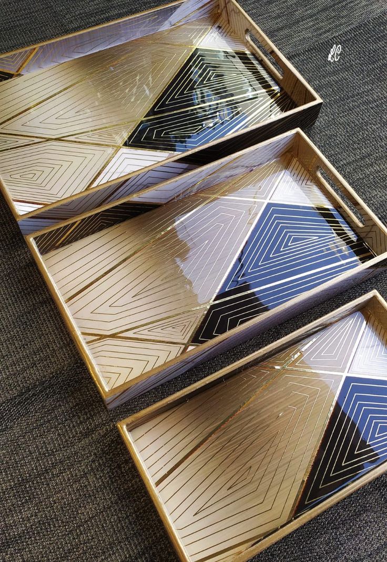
**Question:** i need the depth for the tray handle cutout at (340, 193)
A rough figure will do.
**Answer:** About 907 millimeters.

**Question:** Roughly how long would you say the tray handle cutout at (340, 193) is? A rough figure will do.
**Answer:** About 85 millimeters.

